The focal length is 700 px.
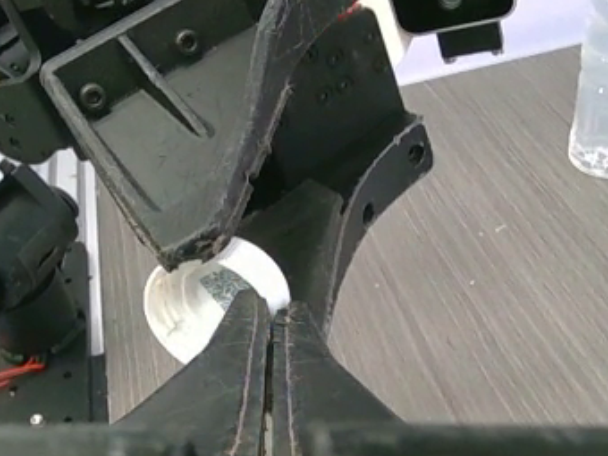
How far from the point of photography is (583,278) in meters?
0.535

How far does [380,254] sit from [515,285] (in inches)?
4.29

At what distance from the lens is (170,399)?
0.291 feet

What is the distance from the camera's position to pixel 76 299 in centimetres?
55.1

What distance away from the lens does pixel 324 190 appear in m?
0.213

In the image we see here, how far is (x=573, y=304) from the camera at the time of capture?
1.696 feet

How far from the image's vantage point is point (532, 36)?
2.756 feet

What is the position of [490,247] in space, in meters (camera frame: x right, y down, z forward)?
(0.150, 0.016, 0.569)

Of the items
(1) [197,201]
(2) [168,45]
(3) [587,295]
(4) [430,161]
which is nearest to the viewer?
(1) [197,201]

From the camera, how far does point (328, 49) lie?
0.699 ft

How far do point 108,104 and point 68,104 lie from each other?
0.011 metres

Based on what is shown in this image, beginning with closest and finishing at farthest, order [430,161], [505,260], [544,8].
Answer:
[430,161], [505,260], [544,8]

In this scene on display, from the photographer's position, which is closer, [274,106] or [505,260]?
[274,106]

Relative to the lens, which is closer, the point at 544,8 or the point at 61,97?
the point at 61,97

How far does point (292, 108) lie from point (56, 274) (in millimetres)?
348

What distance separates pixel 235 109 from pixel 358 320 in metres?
0.376

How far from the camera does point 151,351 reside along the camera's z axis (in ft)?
1.733

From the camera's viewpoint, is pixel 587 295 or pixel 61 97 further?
pixel 587 295

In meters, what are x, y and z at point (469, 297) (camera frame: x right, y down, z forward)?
(0.125, 0.053, 0.533)

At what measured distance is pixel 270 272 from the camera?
14.6cm

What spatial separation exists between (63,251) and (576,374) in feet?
1.179

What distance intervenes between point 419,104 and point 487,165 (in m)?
0.121

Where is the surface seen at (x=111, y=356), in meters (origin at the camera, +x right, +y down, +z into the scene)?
(-0.146, 0.098, 0.528)
